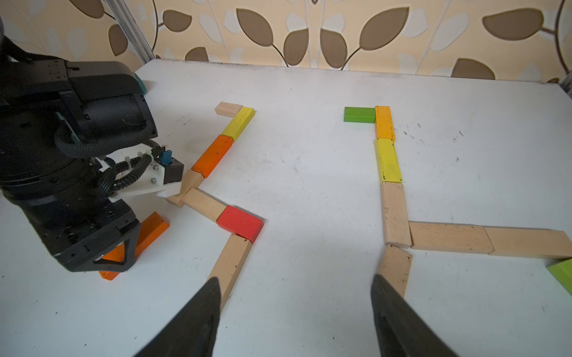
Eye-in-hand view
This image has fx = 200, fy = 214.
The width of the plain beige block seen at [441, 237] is 3.3 centimetres.
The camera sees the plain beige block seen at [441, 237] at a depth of 26.0 centimetres.
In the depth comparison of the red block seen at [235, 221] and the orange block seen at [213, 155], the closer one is the red block.
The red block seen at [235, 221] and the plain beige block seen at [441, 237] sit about 27.9 centimetres from each other.
